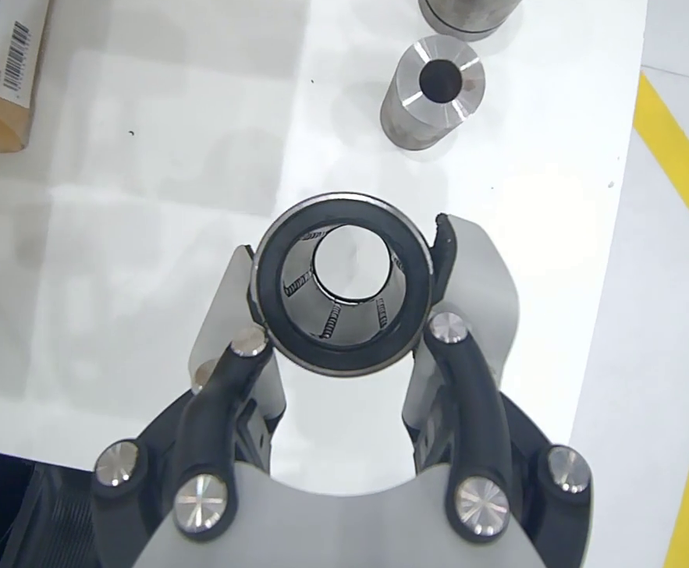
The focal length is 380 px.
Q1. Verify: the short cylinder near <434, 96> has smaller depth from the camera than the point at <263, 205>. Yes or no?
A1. yes

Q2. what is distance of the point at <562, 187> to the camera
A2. 19.5 cm

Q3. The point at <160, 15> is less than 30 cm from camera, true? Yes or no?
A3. yes

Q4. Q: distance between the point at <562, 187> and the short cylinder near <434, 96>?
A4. 10.1 cm

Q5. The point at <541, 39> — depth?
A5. 18.2 cm

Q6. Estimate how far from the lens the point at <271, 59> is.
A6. 18.6 cm

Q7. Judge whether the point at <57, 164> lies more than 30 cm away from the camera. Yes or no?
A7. no

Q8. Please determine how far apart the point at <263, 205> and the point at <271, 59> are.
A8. 7.7 cm

